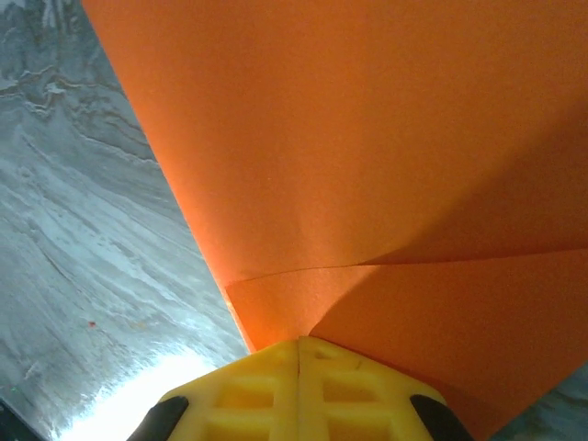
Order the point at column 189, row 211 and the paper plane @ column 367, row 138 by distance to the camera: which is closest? The paper plane @ column 367, row 138 sits closer.
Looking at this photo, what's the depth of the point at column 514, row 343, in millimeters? It's 63 mm away.
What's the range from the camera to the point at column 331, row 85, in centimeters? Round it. About 7 cm from the camera.
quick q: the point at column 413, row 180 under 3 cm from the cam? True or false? False.
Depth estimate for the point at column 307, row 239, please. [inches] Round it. I'd estimate 3 in.
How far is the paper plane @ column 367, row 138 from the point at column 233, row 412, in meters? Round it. roughly 0.05 m
